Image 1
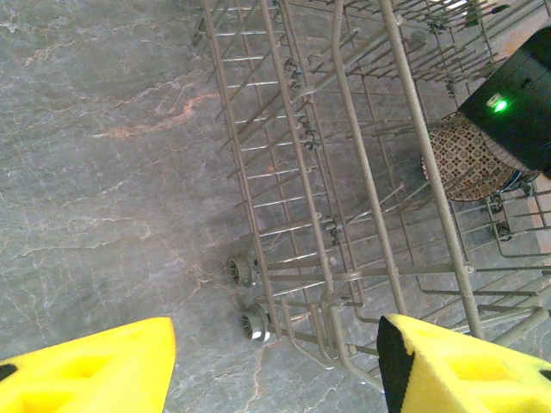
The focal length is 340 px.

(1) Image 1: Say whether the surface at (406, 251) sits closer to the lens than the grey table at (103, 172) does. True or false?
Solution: false
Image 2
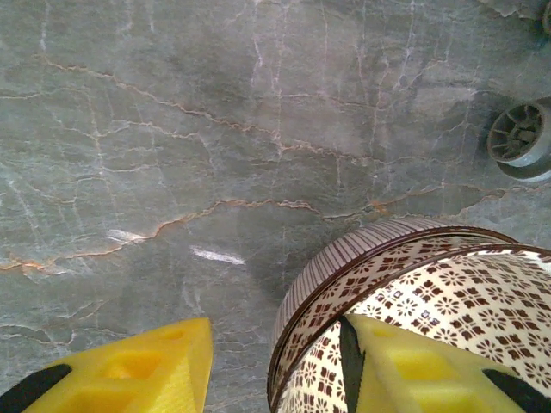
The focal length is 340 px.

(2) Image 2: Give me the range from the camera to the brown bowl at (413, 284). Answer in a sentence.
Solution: It's roughly 14.7 centimetres from the lens.
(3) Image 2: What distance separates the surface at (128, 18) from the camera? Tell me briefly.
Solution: 12.4 centimetres from the camera.
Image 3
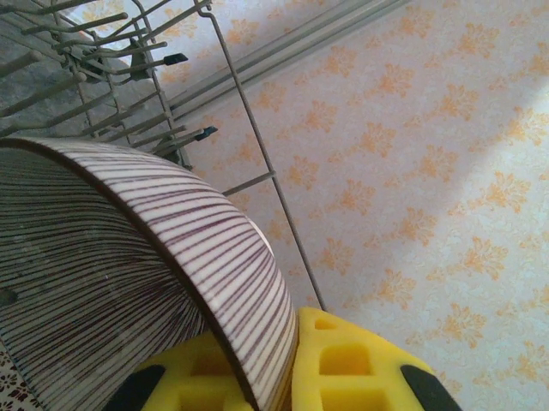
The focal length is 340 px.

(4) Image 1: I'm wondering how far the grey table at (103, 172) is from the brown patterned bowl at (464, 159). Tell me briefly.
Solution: Around 45.5 centimetres.
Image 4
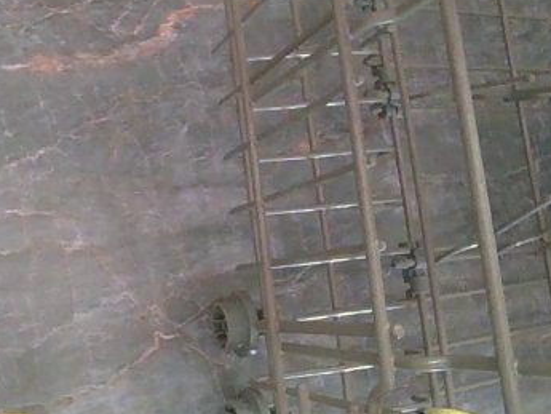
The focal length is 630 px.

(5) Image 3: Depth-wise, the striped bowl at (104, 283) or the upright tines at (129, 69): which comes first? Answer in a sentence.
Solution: The striped bowl is nearer.
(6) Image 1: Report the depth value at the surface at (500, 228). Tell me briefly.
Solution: 58.2 centimetres, roughly.
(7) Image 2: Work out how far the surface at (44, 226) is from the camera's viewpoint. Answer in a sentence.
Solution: It's roughly 14.4 centimetres from the lens.
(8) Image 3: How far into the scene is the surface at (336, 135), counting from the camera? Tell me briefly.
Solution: 52.6 centimetres or so.
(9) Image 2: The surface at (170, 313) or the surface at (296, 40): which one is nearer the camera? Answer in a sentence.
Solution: The surface at (296, 40) is closer to the camera.
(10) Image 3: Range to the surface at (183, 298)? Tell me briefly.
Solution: Depth: 12.7 centimetres.
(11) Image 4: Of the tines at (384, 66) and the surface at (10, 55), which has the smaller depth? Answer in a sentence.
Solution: The surface at (10, 55) is closest.
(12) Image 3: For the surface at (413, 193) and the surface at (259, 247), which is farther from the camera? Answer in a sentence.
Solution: The surface at (413, 193) is more distant.
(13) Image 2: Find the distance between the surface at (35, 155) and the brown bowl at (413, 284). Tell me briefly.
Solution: Around 16.6 centimetres, point to point.
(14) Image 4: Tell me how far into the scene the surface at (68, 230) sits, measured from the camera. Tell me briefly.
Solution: 32.6 centimetres or so.
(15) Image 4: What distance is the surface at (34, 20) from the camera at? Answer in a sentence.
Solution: It's roughly 33.7 centimetres from the lens.
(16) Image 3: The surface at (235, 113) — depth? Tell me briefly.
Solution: Depth: 58.3 centimetres.
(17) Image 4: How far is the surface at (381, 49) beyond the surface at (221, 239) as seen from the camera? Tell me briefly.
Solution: Approximately 7.5 centimetres.
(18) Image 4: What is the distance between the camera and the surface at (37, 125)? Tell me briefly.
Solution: Maybe 32.8 centimetres.
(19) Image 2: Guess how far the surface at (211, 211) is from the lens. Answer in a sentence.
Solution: It's 15.3 centimetres away.
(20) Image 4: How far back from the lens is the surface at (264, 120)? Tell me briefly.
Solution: 39.2 centimetres from the camera.
